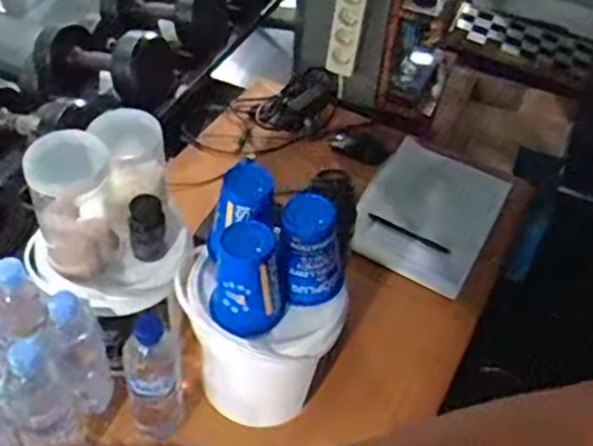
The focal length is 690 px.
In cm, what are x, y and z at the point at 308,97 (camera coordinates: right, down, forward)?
(2.6, -28.4, 154.7)

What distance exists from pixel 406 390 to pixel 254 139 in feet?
1.93

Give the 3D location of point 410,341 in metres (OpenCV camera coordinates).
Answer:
(0.175, 0.181, 1.087)

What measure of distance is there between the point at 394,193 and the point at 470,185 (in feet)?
0.56

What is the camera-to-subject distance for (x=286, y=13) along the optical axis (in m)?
2.57

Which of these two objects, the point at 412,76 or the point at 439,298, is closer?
the point at 439,298

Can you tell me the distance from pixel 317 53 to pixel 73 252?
0.85m

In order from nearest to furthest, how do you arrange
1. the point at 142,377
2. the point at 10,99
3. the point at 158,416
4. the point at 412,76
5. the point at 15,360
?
1. the point at 15,360
2. the point at 142,377
3. the point at 158,416
4. the point at 10,99
5. the point at 412,76

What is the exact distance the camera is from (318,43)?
57.91 inches

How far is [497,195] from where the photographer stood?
4.466 feet

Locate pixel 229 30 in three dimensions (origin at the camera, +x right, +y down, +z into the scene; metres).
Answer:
(-0.153, -0.439, 1.542)

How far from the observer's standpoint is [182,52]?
4.954 ft

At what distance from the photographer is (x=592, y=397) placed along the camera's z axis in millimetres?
428

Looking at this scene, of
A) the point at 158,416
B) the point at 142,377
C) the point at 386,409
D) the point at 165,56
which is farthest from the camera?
the point at 165,56

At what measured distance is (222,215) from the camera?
0.81 m

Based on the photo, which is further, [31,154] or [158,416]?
[158,416]

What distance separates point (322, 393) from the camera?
104.9 cm

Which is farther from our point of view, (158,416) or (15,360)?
(158,416)

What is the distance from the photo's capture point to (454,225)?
1.29 metres

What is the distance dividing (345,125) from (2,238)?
78.3 cm

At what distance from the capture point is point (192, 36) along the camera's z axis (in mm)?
1501

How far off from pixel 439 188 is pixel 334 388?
1.560 feet

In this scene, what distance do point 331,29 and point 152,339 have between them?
89.5cm
